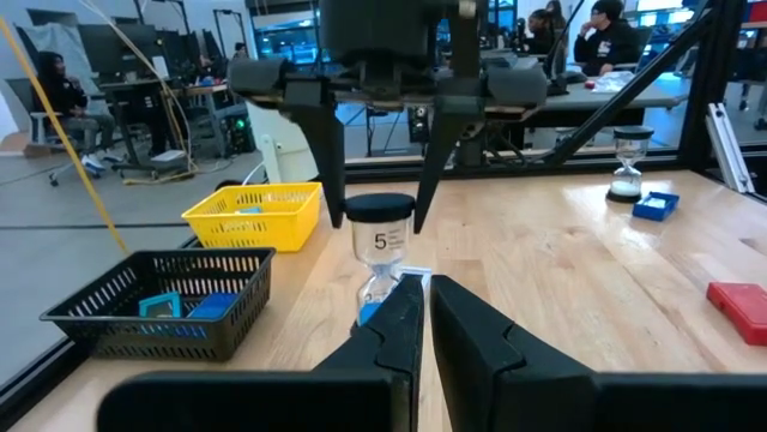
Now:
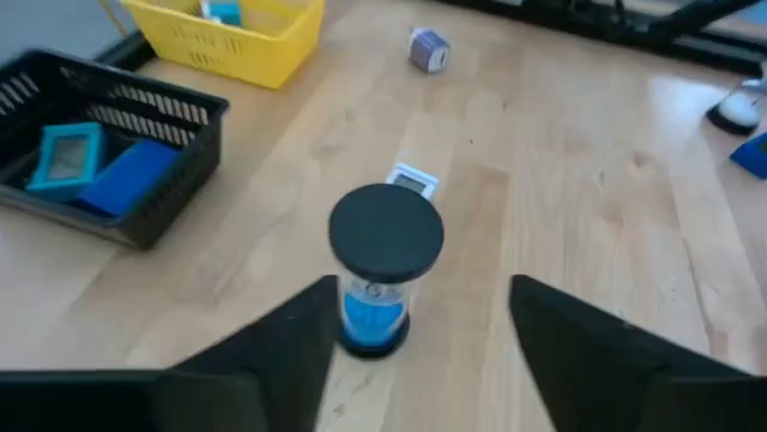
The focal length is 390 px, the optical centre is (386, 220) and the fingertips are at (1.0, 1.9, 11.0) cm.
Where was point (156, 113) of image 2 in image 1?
[221, 273]
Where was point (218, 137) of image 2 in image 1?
[269, 274]
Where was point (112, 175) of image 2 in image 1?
[198, 311]
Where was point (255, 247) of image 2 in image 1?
[309, 341]
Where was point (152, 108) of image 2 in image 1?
[218, 270]
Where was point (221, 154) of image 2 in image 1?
[270, 290]
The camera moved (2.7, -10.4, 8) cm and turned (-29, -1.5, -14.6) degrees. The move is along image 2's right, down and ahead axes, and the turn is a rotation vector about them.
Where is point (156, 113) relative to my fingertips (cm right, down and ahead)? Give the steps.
Match in image 1: (221, 273)
Lens distortion: small
Corrected for the turn = (221, 273) rotated by (29, 1.5, 14.6) degrees = (237, 23)
Disparity in y = 23 - 113 = -90 px
Pixels from centre = 23 - 220 = -197 px
Depth = (focal length · move down - pixels from centre · move ahead) / disparity = (390 · (-10.4) - (-197) · 8) / (-90) = (-4056 - (-1576)) / (-90) = -2480 / (-90) = 27.6 cm
Right of the camera ≈ -16.5 cm
Down from the camera ≈ -7.6 cm
From the fingertips = (right, down, depth) - fingertips = (-16.5, -7.6, 27.6) - (1.0, 1.9, 11.0) = (-17.5, -9.5, 16.6) cm
Would closing now pinch that exact spot? no
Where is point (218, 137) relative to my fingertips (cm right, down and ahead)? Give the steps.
Match in image 1: (269, 274)
Lens distortion: small
Corrected for the turn = (269, 274) rotated by (29, 1.5, 14.6) degrees = (287, 38)
Disparity in y = 38 - 137 = -99 px
Pixels from centre = 38 - 220 = -182 px
Depth = (focal length · move down - pixels from centre · move ahead) / disparity = (390 · (-10.4) - (-182) · 8) / (-99) = (-4056 - (-1456)) / (-99) = -2600 / (-99) = 26.3 cm
Right of the camera = (x - centre x) · depth / focal length = (218 - 386) · 26.3 / 390 = -11.3 cm
Down from the camera = (y - centre y) · depth / focal length = (137 - 220) · 26.3 / 390 = -5.6 cm
From the fingertips = (right, down, depth) - fingertips = (-11.3, -5.6, 26.3) - (1.0, 1.9, 11.0) = (-12.3, -7.5, 15.3) cm
Would closing now pinch that exact spot? no
